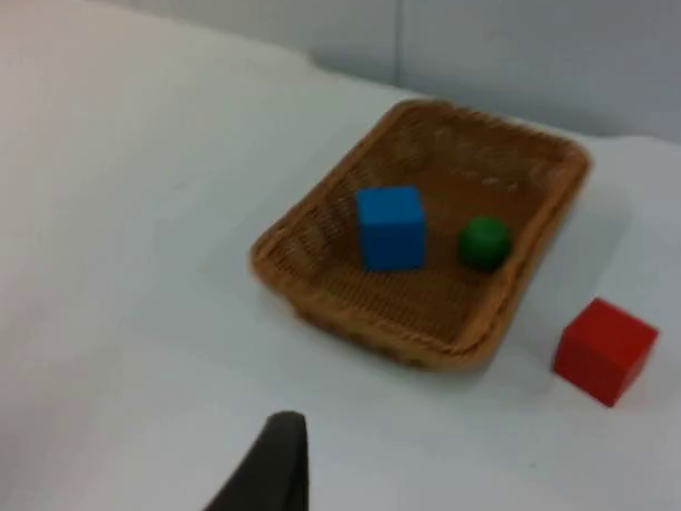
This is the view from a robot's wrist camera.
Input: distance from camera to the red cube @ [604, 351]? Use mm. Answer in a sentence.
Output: The red cube @ [604, 351] appears at a camera distance of 464 mm.
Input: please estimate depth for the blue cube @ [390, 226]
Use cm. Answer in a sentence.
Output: The z-distance from the camera to the blue cube @ [390, 226] is 53 cm.
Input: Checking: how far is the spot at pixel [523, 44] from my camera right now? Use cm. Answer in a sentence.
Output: The range from the camera to the spot at pixel [523, 44] is 74 cm.
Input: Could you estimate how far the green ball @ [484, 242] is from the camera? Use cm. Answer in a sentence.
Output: From where the picture was taken, the green ball @ [484, 242] is about 55 cm away.
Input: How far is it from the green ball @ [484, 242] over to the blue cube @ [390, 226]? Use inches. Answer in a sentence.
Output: Measured in 3D, the distance from the green ball @ [484, 242] to the blue cube @ [390, 226] is 3 in.
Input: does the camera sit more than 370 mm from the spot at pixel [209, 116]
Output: yes
